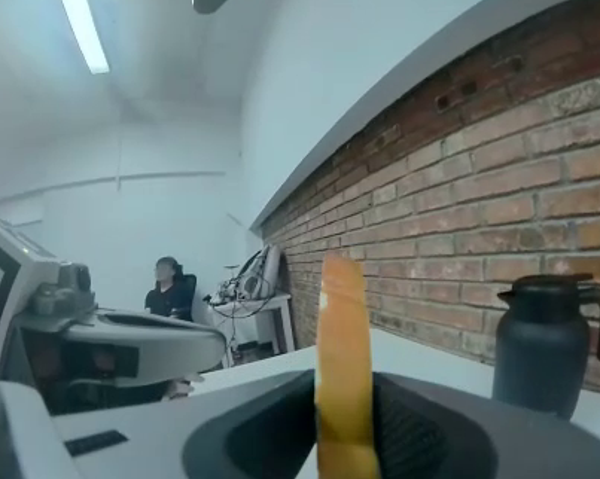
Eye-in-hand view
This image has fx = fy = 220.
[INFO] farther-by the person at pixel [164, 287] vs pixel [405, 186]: 1.458 m
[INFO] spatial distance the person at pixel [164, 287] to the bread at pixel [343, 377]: 2.382 m
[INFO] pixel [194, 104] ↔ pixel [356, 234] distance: 2.879 m
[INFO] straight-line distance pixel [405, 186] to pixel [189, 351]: 0.618 m
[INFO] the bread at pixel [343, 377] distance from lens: 0.087 m
